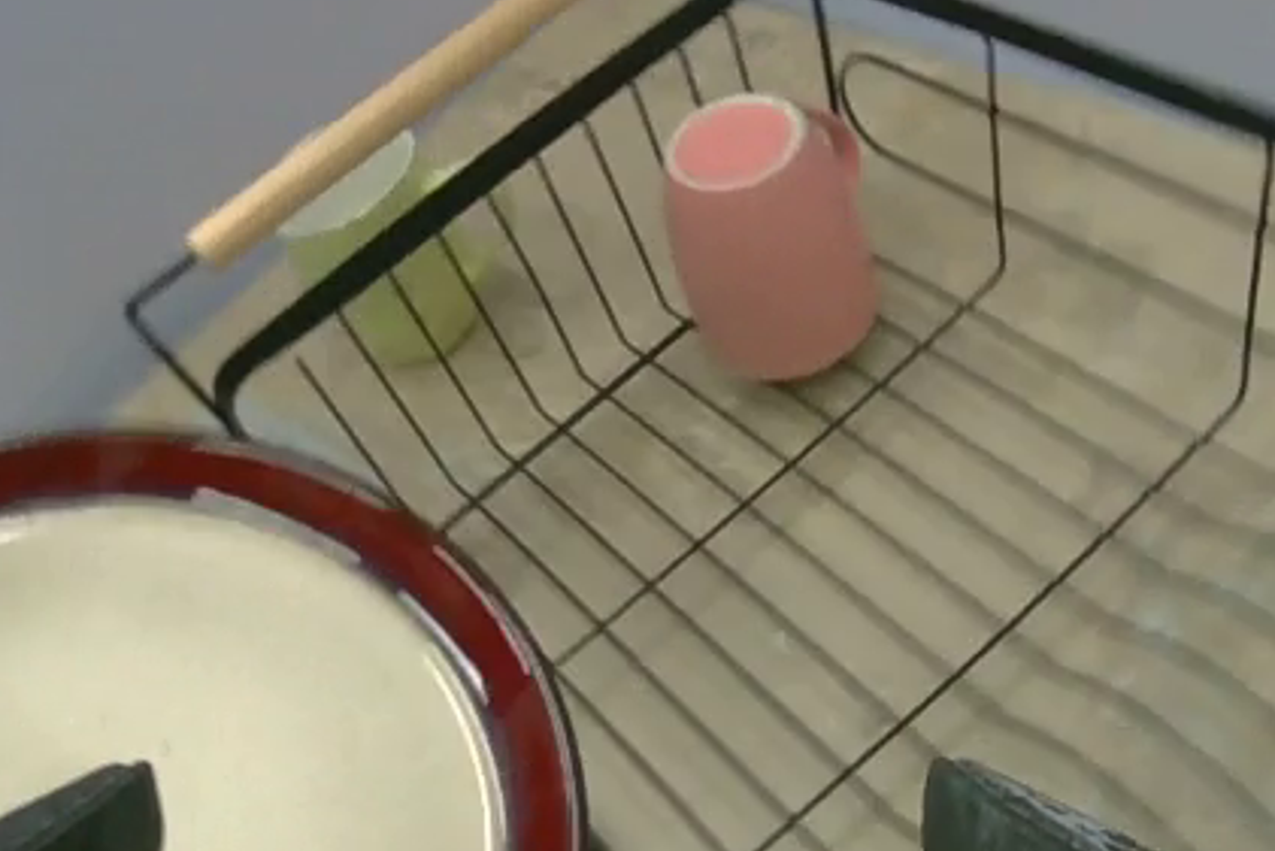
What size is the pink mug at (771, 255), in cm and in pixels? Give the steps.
Actual size ~ 12.1 cm
Opposite edges: (751, 96), (787, 375)
Apparent size = sqrt((787 - 751)**2 + (375 - 96)**2) = 281 px
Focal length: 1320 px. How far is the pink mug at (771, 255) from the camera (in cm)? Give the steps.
Depth = focal length * actual size / apparent size = 1320 * 12.1 / 281 = 56.8 cm
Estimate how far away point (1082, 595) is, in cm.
49.0
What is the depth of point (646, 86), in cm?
77.2
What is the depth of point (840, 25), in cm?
74.3
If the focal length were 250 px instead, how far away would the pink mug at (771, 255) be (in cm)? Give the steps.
Depth = focal length * actual size / apparent size = 250 * 12.1 / 281 = 10.8 cm
